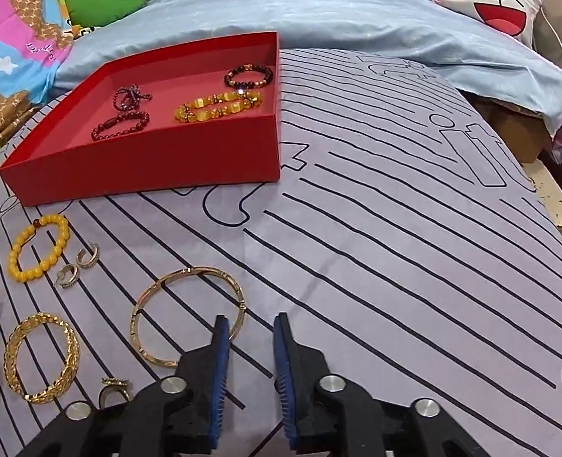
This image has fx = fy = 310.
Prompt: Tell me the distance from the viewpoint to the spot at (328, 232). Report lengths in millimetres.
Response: The camera is 178 mm from the spot at (328, 232).

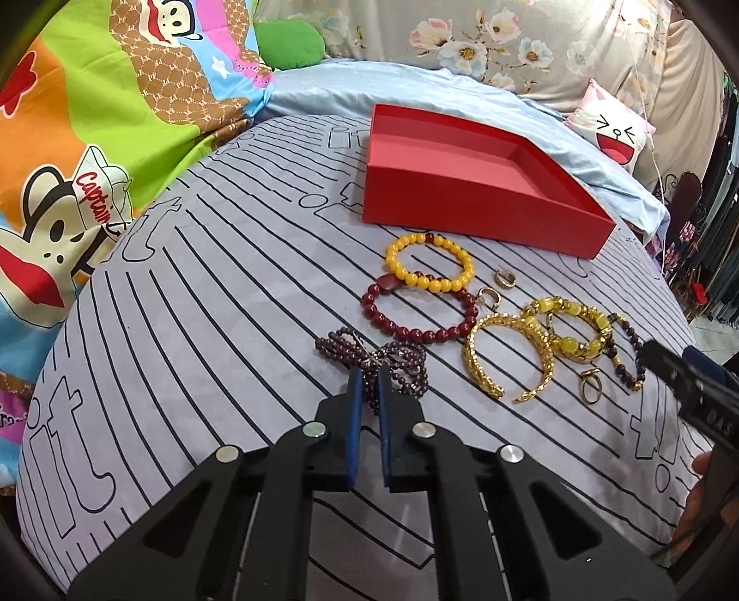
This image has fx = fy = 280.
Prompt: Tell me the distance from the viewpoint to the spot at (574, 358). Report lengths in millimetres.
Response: The camera is 155 mm from the spot at (574, 358).

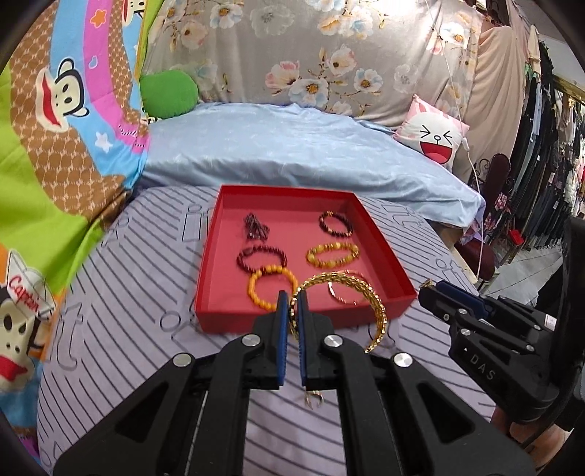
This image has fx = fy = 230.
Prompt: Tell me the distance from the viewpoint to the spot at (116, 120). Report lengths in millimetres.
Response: The camera is 416 mm from the spot at (116, 120).

